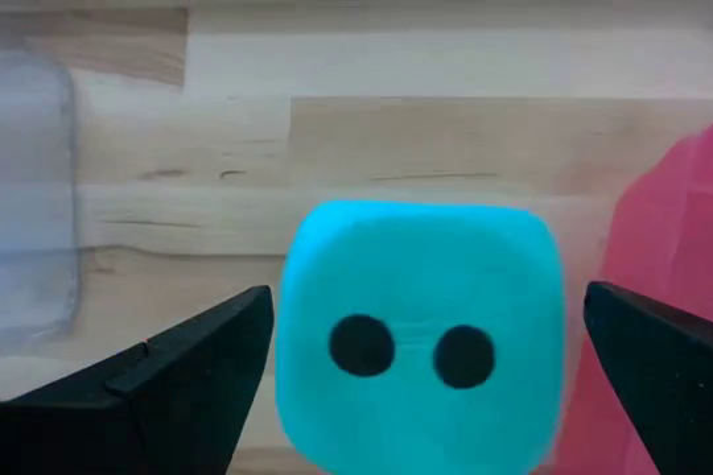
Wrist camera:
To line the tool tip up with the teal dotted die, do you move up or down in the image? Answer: Down.
